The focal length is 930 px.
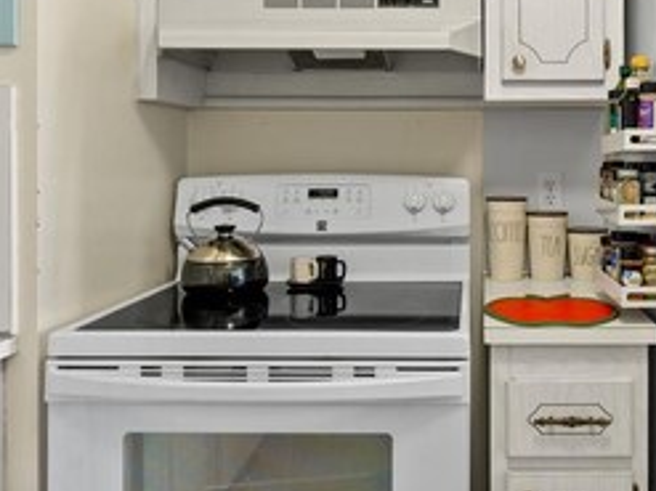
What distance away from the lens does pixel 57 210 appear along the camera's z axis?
1.89 meters

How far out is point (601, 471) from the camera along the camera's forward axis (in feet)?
5.96

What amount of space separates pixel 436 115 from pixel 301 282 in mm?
654

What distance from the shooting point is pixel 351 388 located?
1.67m

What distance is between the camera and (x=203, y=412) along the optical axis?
5.70 feet

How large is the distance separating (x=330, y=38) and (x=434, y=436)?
876 millimetres

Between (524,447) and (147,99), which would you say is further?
(147,99)

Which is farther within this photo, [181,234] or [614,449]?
[181,234]

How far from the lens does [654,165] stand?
6.03 ft

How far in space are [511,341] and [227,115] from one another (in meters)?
1.12

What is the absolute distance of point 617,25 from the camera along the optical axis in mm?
2083

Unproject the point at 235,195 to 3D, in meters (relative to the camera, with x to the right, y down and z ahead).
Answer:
(-0.22, -0.13, 2.42)

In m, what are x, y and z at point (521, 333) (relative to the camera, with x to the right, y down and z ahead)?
(0.39, 0.17, 1.83)

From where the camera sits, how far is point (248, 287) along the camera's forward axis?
2004 mm

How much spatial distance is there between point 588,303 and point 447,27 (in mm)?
690

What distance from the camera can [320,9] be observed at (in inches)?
80.7

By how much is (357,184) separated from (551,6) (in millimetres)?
665

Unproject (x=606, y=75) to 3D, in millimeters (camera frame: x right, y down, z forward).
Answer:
(651, -397, 2093)

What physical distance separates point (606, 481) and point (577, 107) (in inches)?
39.7

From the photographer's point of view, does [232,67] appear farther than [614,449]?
Yes

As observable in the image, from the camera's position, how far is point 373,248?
2.41 metres
